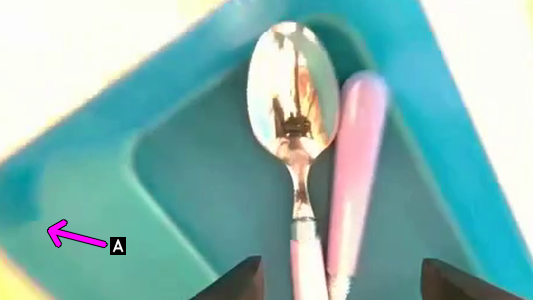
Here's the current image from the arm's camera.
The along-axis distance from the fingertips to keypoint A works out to 6cm.
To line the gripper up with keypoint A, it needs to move 13cm to the left.
